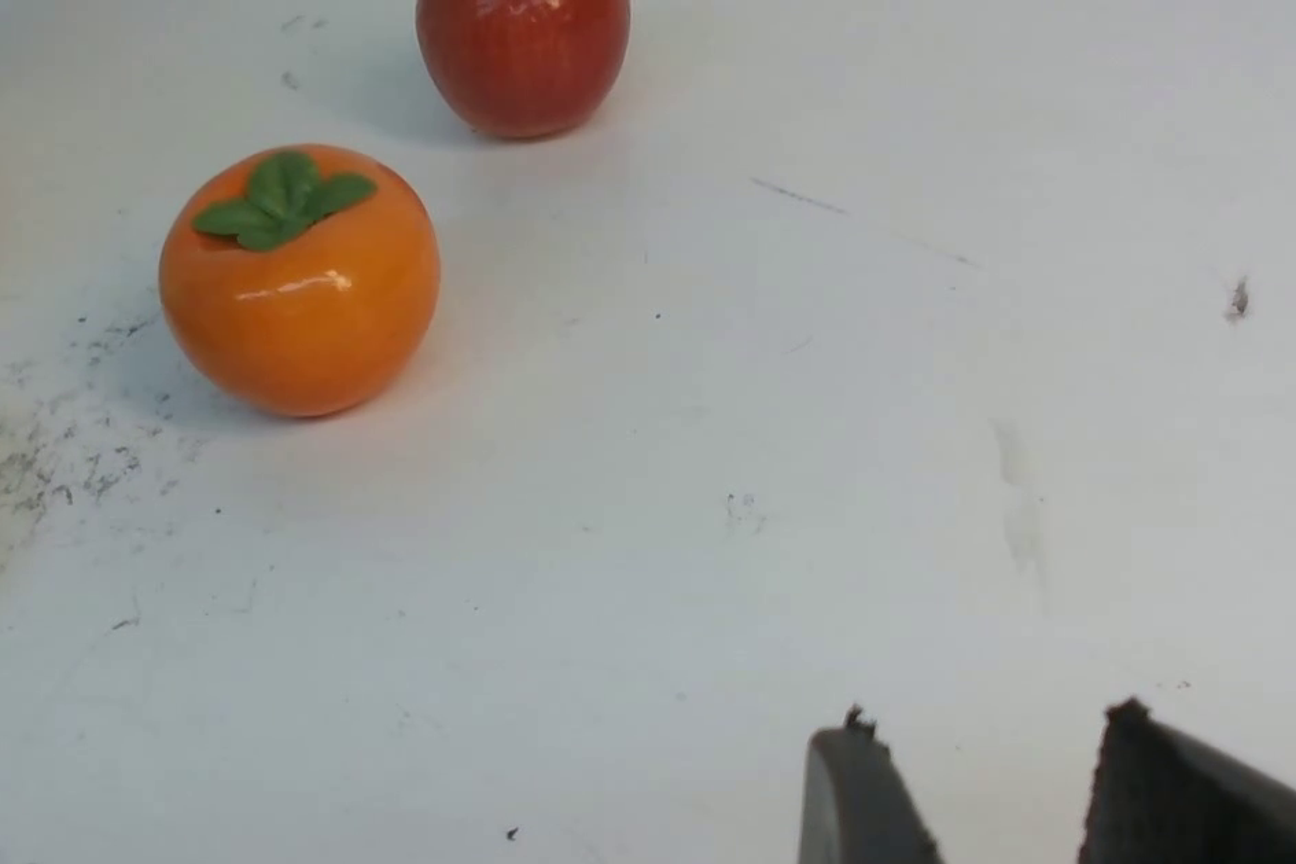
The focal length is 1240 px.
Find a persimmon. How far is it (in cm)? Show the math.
Location: (298, 279)
Endpoints: (240, 397), (361, 153)
Span in the image = √((361 - 240)² + (397 - 153)²) = 272 px
Physical span ≈ 8.3 cm
Distance from the camera = focal length · physical span / span in the image = 1240 · 8.3 / 272 = 37.8 cm
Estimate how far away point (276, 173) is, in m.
0.37
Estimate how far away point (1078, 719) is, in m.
0.26
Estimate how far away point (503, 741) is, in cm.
28.7
